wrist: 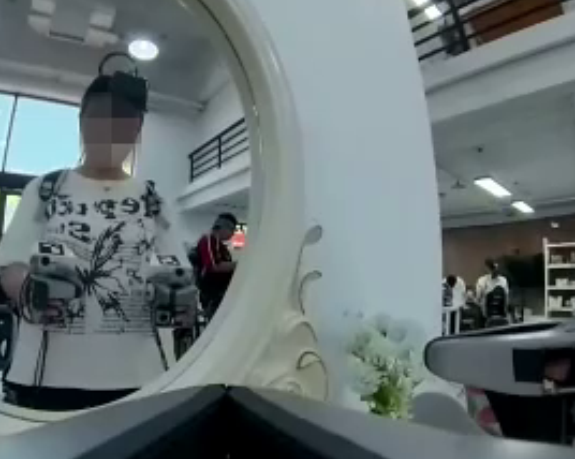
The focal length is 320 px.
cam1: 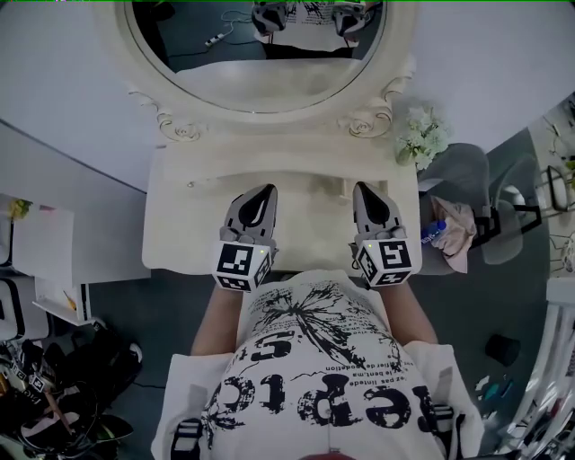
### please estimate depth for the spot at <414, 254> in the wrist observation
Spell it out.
Seventy-six centimetres.

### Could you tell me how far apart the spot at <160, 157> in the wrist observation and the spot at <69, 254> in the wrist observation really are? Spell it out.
Fifteen centimetres.

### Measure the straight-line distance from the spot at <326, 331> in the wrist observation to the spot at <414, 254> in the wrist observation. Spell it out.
Thirty-nine centimetres.

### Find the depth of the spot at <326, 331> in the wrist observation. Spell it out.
Forty-eight centimetres.

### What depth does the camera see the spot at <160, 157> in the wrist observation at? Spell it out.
Thirty-five centimetres.

